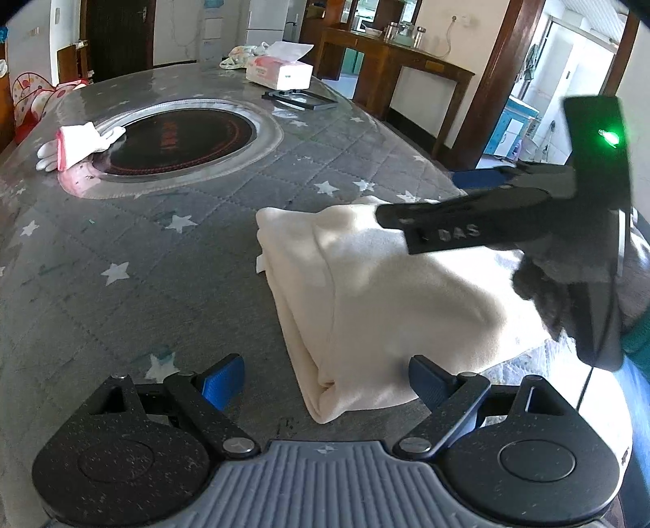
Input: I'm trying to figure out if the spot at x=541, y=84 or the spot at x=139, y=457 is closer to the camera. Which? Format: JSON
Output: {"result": "spot at x=139, y=457"}
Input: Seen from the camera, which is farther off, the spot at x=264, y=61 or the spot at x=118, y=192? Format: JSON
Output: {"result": "spot at x=264, y=61"}
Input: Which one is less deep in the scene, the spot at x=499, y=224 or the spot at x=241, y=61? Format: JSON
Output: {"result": "spot at x=499, y=224"}
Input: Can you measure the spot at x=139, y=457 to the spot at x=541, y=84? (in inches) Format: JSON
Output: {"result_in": 159.6}
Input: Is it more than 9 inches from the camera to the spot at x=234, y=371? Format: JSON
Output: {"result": false}
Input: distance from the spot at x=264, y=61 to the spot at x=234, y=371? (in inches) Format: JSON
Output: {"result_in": 23.4}
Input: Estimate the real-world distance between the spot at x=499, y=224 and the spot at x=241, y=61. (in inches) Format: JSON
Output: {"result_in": 31.1}
